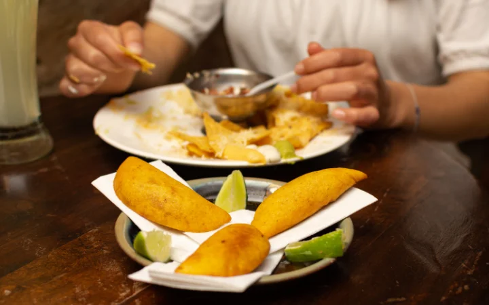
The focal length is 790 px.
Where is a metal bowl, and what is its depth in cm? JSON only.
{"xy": [229, 101], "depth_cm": 85.5}
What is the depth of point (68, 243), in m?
0.603
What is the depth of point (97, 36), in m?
0.855
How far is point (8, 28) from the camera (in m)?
0.733
